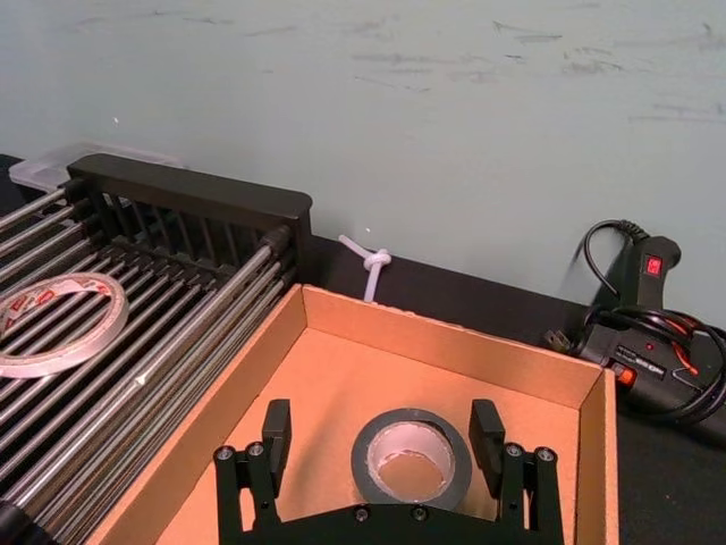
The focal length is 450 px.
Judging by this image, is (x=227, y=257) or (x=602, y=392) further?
(x=227, y=257)

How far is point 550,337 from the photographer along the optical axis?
297mm

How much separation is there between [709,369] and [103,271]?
0.438 meters

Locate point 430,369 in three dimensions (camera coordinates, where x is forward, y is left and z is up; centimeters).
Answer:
(29.8, -4.3, -6.0)

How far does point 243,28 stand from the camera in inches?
13.42

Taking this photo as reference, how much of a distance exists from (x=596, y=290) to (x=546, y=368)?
4.55 inches

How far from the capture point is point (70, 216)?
359 millimetres

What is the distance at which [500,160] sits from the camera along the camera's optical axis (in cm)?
31.6

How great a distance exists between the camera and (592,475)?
212 millimetres

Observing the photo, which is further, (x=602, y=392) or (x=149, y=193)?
(x=149, y=193)

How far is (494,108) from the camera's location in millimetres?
297

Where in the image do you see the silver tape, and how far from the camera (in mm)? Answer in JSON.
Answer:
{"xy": [411, 459], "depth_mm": 249}

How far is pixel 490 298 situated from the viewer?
353mm

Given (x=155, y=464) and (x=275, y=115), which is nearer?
(x=155, y=464)

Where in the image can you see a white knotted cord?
[370,265]

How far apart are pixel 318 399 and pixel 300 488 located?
0.058m

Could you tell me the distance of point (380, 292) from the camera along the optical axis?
0.362 metres

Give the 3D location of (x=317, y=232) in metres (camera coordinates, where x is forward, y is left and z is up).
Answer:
(0.435, 0.047, 0.046)

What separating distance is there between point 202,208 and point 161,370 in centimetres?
14.1
